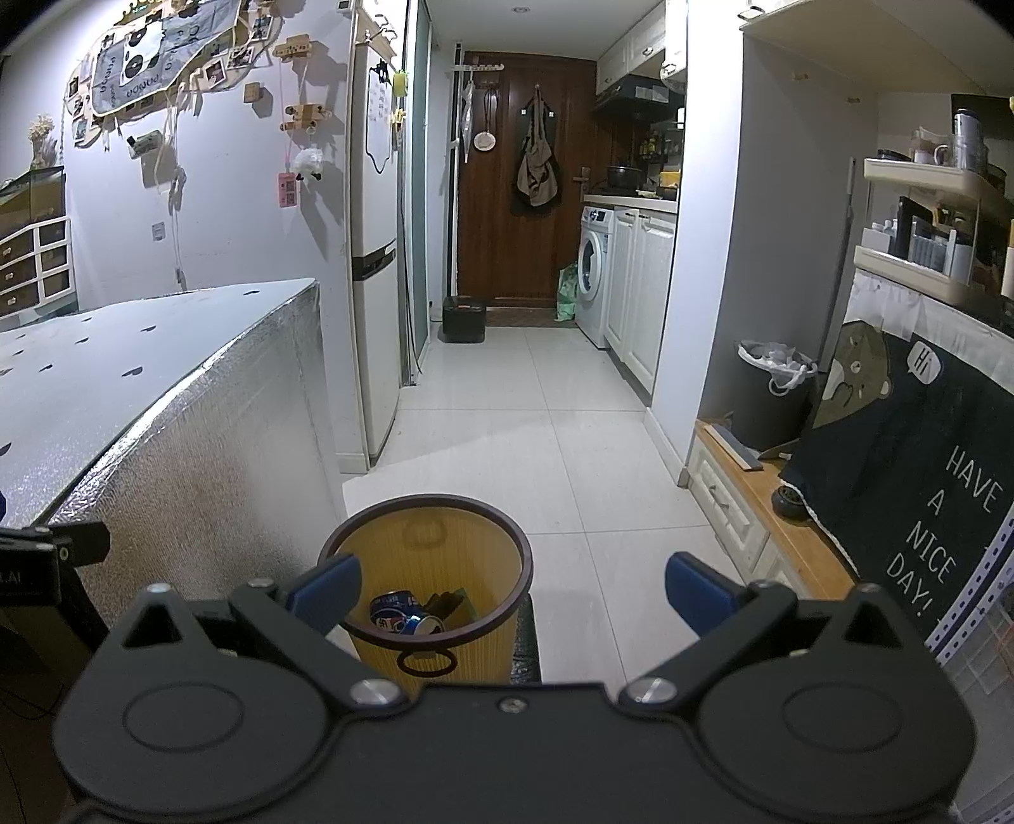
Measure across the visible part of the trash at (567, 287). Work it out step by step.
True size ~ 38.2 cm
Edge pixels: (566, 320), (568, 265)
Size in the image = sqrt((568 - 566)**2 + (320 - 265)**2) = 55 px
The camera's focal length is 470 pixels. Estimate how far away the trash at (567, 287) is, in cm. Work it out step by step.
Distance from the camera = focal length * true size / size in the image = 470 * 38.2 / 55 = 326.4 cm
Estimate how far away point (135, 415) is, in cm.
27.9
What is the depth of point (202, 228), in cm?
106.3
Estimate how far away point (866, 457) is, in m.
0.780
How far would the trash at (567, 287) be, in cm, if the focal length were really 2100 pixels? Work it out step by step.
Distance from the camera = focal length * true size / size in the image = 2100 * 38.2 / 55 = 1458.5 cm
